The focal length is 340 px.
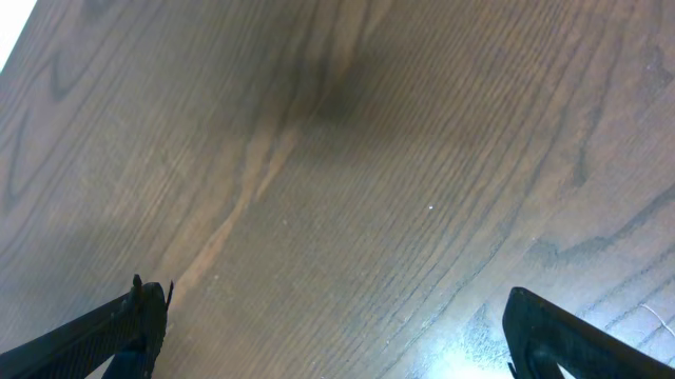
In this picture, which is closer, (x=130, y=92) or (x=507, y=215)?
(x=507, y=215)

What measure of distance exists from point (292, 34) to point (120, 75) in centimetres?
18.4

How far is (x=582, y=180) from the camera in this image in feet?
0.71

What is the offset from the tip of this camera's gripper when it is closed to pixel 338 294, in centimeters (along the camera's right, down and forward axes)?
(0.3, 4.7, 16.7)

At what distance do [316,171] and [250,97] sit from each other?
8.7 cm

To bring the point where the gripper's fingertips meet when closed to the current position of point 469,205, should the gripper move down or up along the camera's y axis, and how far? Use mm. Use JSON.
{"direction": "up", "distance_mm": 22}

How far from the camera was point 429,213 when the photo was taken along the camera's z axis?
0.799ft

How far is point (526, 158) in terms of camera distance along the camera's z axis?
0.23 meters

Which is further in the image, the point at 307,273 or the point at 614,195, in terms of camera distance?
the point at 307,273

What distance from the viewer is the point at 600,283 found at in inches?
8.36

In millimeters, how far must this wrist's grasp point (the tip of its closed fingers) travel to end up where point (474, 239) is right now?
170

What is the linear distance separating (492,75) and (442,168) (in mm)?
72

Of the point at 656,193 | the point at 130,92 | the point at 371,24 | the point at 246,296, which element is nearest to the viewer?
the point at 656,193

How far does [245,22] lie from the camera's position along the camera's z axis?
292mm

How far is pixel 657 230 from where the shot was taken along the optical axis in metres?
0.20

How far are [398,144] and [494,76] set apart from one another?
0.08m

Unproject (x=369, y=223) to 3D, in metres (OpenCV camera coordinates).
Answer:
(0.026, 0.027, 0.256)

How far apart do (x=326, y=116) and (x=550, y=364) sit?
0.717 feet

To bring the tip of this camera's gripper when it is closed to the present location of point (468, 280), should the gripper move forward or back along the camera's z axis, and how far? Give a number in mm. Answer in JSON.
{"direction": "forward", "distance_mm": 140}

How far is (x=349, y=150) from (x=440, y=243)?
0.10 meters

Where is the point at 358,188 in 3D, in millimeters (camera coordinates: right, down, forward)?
(18, 1, 259)

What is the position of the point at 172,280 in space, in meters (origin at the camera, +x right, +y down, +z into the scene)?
(-0.146, 0.084, 0.307)

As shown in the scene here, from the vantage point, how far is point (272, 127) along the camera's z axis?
0.924 ft

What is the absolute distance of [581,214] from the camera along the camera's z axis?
0.709 ft

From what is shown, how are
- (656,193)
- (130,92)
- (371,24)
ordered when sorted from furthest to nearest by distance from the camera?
1. (130,92)
2. (371,24)
3. (656,193)

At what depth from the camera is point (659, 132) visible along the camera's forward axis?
0.20 m

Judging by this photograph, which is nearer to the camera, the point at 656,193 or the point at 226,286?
the point at 656,193
